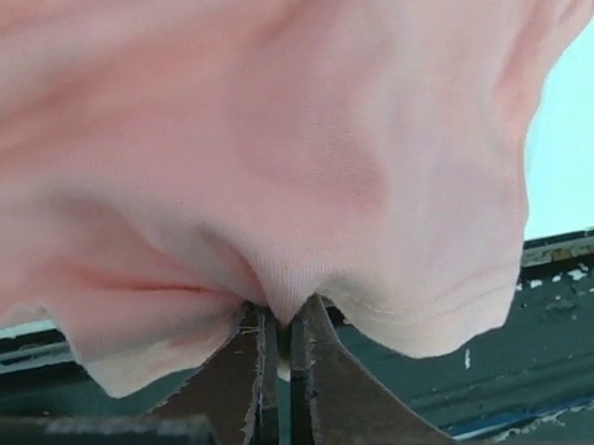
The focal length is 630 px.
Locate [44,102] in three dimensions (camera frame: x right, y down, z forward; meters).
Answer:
(-0.057, -0.027, 0.142)

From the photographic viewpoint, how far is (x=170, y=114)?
0.477ft

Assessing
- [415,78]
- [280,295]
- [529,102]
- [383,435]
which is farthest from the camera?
[529,102]

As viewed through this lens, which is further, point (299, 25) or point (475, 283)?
point (475, 283)

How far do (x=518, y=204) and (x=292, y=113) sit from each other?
7.5 centimetres

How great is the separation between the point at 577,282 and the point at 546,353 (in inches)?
1.24

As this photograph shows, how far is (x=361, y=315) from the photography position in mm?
163

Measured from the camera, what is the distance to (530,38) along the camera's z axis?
0.559 ft

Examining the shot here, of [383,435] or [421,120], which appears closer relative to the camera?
[383,435]

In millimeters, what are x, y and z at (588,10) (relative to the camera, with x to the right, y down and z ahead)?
(80, -58, 173)

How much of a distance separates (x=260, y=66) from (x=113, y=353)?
77mm

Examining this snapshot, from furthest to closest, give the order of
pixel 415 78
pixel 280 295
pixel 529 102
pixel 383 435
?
pixel 529 102, pixel 415 78, pixel 280 295, pixel 383 435

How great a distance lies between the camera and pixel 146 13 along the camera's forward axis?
14.0 centimetres

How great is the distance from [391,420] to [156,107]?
0.096 m

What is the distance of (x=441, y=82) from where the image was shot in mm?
160

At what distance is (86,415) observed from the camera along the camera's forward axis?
19.5cm

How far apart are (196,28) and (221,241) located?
0.162ft

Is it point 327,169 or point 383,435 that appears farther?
point 327,169

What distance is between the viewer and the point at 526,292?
222 mm

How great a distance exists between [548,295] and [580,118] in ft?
0.214

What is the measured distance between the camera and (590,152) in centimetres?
20.3

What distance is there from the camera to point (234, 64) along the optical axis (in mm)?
148

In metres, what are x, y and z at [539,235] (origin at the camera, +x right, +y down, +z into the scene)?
(0.082, 0.004, 0.213)
